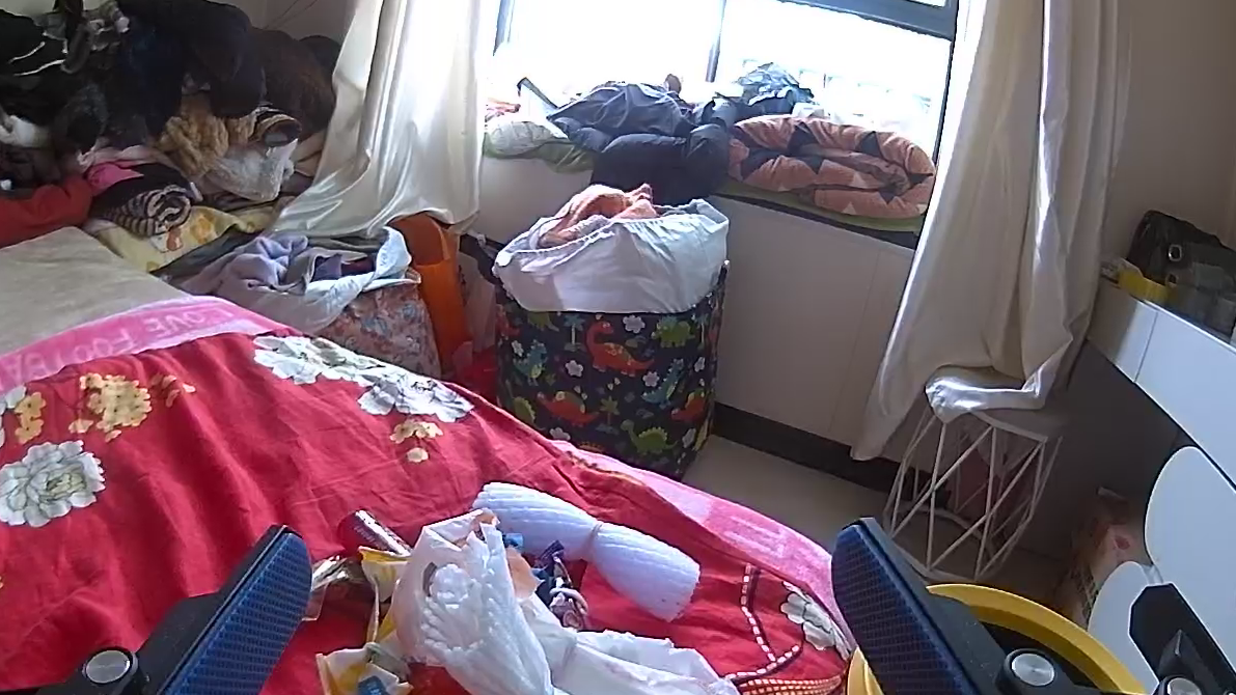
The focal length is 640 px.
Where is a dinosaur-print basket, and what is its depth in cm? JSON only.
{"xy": [624, 387], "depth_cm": 134.0}
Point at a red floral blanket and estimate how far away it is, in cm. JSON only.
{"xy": [30, 532], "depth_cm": 31.4}
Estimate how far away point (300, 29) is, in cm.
201.7
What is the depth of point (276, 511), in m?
0.405
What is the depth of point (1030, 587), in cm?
116.2
